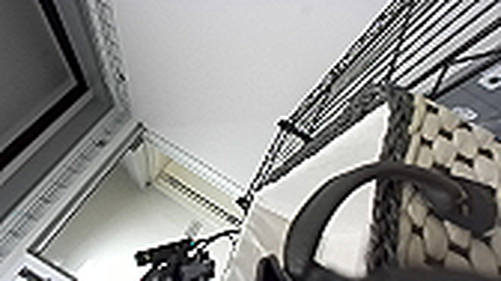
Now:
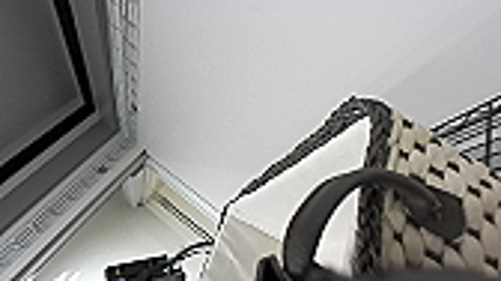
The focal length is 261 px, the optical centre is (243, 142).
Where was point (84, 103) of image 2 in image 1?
[76, 82]
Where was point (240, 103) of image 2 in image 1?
[211, 43]
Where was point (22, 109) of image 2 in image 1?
[17, 90]
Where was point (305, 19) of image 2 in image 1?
out of view
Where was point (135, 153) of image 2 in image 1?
[131, 126]
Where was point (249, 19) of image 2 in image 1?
out of view
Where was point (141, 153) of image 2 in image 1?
[137, 126]
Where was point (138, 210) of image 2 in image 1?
[147, 190]
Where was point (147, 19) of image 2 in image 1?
out of view
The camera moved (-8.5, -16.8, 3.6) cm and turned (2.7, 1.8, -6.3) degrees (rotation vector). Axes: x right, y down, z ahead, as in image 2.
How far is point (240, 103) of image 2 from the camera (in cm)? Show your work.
Same point in image 1: (211, 43)
Lens distortion: small
Without the rotation = (211, 43) rotated by (-2.7, -1.8, 6.3) degrees = (214, 53)
Parallax in y = 53 - 103 = -50 px
Pixels from centre = 53 - 142 = -89 px
Depth = (focal length × move down - pixels from centre × move ahead) / parallax = (261 × (-16.8) - (-89) × 3.6) / (-50) = (-4384.8 - (-320.4)) / (-50) = -4064.4 / (-50) = 81.3 cm
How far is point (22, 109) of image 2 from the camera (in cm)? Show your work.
Same point in image 1: (17, 90)
Lens distortion: small
Without the rotation = (17, 90) rotated by (-2.7, -1.8, 6.3) degrees = (11, 76)
Parallax in y = 76 - 109 = -33 px
Pixels from centre = 76 - 142 = -66 px
Depth = (focal length × move down - pixels from centre × move ahead) / parallax = (261 × (-16.8) - (-66) × 3.6) / (-33) = (-4384.8 - (-237.6)) / (-33) = -4147.2 / (-33) = 125.7 cm
